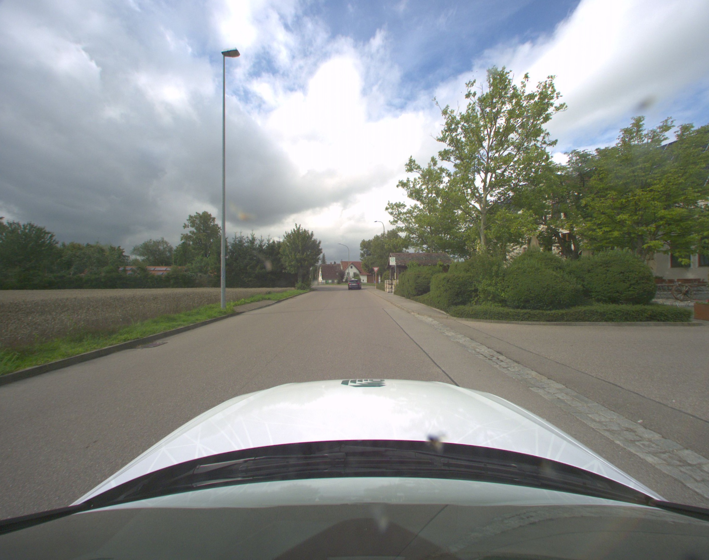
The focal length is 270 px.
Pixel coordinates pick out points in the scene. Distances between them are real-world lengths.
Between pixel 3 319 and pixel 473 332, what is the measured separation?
39.2ft

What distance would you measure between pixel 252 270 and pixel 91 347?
35.7 meters

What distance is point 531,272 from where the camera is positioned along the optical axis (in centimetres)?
853

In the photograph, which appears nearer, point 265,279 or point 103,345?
point 103,345

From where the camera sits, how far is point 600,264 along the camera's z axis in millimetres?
8682

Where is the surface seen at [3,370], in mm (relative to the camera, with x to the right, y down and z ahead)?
(-5787, 1474, 4315)

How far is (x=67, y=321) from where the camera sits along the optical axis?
6916 mm

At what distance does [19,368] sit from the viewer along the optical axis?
14.7 ft

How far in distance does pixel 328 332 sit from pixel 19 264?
53.1 meters

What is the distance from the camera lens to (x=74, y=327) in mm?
6508

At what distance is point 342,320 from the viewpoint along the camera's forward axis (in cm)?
1015

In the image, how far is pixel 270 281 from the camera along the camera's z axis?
41.4 metres

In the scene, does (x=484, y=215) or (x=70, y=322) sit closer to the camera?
(x=70, y=322)

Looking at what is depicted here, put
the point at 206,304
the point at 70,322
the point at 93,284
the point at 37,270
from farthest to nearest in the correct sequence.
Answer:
the point at 37,270
the point at 93,284
the point at 206,304
the point at 70,322

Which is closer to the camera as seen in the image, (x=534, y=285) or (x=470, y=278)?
(x=534, y=285)

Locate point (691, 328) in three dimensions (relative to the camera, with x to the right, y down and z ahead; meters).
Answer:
(9.02, 1.34, 7.21)

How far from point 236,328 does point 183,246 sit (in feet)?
236

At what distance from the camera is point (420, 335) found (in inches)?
282

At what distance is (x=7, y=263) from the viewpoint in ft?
121

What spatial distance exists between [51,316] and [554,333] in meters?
13.4

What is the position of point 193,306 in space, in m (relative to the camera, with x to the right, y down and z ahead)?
(-7.50, 1.27, 12.00)

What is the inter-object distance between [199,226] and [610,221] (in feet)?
290

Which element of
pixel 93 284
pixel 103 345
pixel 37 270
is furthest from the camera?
pixel 37 270
